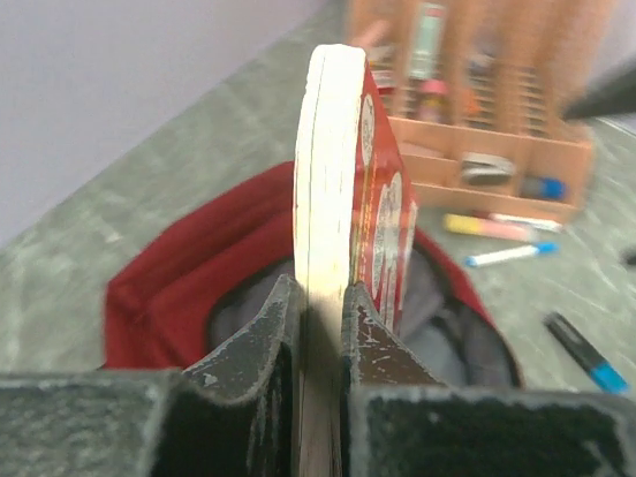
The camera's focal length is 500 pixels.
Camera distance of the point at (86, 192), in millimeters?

656 mm.

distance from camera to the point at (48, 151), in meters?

0.602 m.

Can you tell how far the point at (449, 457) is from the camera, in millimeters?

31 mm.

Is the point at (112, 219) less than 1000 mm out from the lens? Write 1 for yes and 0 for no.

1

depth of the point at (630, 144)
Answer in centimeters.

71.8 cm.

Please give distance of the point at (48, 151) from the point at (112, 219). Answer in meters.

0.105 m.

